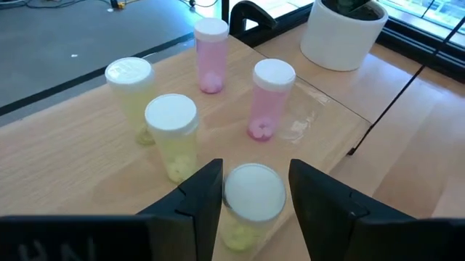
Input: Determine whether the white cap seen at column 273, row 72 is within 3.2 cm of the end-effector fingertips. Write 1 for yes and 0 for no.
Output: 0
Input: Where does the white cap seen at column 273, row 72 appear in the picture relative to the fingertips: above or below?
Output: above
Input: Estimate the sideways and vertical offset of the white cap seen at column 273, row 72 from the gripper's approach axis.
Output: 1.4 cm to the right / 4.1 cm up
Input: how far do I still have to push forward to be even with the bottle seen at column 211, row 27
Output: 9.8 cm
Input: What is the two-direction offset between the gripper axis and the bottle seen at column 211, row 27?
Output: 2.8 cm to the left / 7.0 cm up
